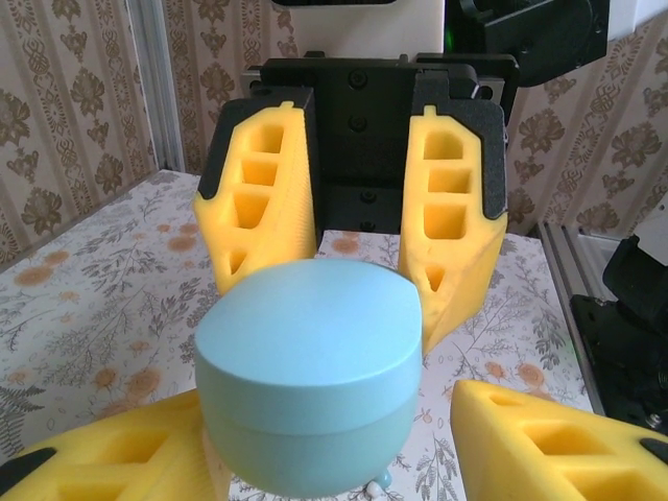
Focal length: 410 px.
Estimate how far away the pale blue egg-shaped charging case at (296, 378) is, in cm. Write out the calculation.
Actual size ≈ 3.5 cm
Opposite edges: (196, 378), (420, 378)
Size in the image = 420 - 196 = 224 px
Depth = focal length * actual size / size in the image = 410 * 3.5 / 224 = 6.4 cm
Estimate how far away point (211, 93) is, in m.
0.75
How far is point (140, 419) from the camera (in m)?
0.07
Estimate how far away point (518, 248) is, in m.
0.64
